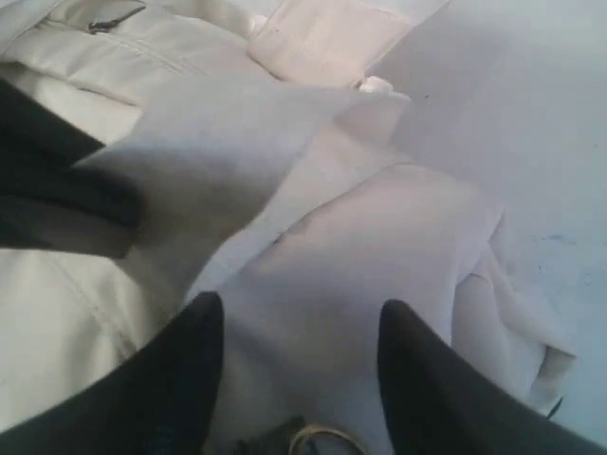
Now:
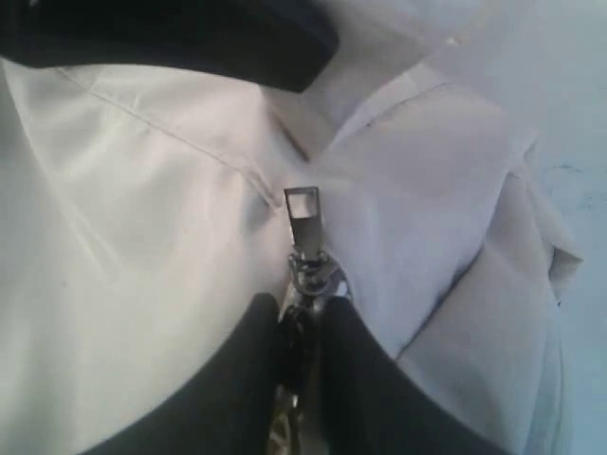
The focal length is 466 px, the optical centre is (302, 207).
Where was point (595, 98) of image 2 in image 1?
[586, 160]
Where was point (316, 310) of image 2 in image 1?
moved
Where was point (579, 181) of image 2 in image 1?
[577, 258]
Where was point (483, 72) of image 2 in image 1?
[456, 137]
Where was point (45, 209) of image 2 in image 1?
out of view
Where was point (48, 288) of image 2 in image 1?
out of view
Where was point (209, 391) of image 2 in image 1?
on the gripper
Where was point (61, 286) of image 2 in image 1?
out of view
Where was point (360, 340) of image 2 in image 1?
on the gripper
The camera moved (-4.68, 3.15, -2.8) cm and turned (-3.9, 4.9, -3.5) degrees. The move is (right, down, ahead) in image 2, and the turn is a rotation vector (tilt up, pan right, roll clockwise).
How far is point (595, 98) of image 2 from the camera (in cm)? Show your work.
In image 1: (586, 160)
Lens distortion: small
Corrected for the turn = (586, 160) rotated by (3.9, -4.9, 3.5) degrees = (539, 146)
Disparity in x = 539 − 595 = -56 px
Pixels from centre = 539 − 302 = 237 px
Depth = (focal length × move right − pixels from centre × move ahead) ÷ disparity = (466 × (-4.68) − 237 × (-2.8)) ÷ (-56) = (-2180.88 − (-663.6)) ÷ (-56) = -1517.28 ÷ (-56) = 27.1 cm
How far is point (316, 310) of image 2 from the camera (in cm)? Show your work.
In image 1: it moved, so can't triangulate
Estimated depth ≈ 11.6 cm
